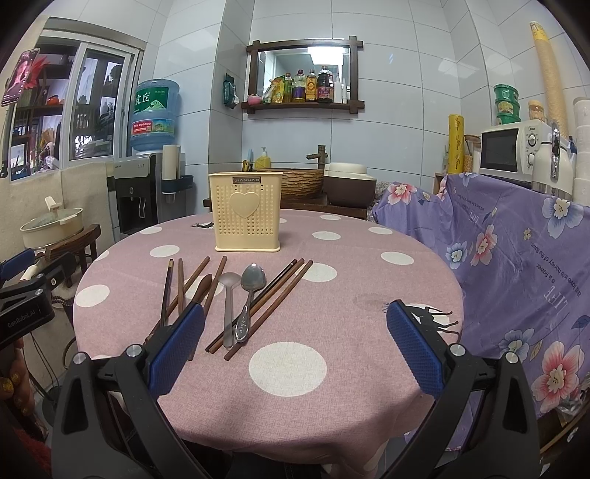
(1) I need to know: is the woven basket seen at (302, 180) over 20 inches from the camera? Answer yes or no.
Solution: Yes
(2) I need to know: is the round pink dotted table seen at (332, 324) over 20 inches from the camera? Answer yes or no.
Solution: No
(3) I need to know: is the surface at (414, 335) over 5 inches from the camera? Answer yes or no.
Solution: No
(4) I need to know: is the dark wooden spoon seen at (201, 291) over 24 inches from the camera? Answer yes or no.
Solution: No
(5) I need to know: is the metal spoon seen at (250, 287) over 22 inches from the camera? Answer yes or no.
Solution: No
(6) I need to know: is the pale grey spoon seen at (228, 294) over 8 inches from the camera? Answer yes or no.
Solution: Yes
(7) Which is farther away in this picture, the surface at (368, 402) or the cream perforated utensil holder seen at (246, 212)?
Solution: It's the cream perforated utensil holder seen at (246, 212).
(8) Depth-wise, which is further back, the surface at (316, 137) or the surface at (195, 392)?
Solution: The surface at (316, 137) is farther.
